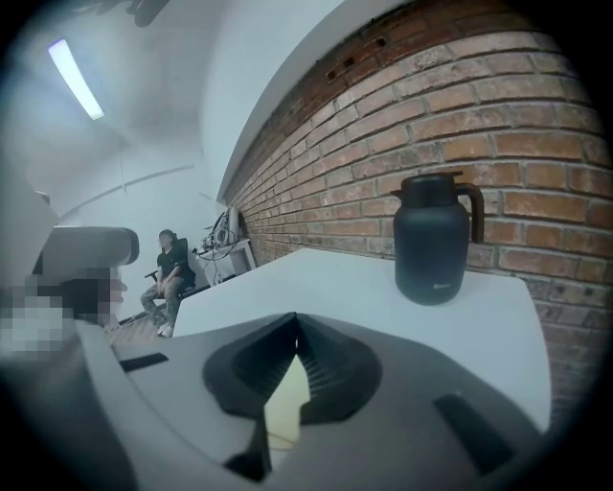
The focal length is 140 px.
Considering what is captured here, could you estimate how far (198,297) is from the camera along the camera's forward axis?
447mm

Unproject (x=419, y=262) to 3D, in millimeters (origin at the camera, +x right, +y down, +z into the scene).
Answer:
(191, 29, 197)

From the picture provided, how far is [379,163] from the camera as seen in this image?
0.34m

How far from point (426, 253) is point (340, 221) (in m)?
0.36

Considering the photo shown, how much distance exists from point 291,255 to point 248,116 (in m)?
0.69

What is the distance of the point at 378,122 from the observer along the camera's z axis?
28.9 cm

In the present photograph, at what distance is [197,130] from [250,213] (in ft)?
7.20

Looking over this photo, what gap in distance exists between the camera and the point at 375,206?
1.288 ft

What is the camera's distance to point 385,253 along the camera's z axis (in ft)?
1.36

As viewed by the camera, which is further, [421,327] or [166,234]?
[166,234]

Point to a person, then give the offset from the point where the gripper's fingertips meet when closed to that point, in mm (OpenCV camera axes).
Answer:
[170,279], offset (-1591, 371, 1272)

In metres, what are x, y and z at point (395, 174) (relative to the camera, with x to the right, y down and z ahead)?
(0.243, -0.183, 0.317)

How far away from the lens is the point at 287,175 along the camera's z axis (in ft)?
2.21

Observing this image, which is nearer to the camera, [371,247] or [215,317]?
[215,317]

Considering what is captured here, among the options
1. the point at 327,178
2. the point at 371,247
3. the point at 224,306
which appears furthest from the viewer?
the point at 327,178

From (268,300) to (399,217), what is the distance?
35.4cm

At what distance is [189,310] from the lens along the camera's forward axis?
0.37 metres

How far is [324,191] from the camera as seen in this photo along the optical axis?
533 mm
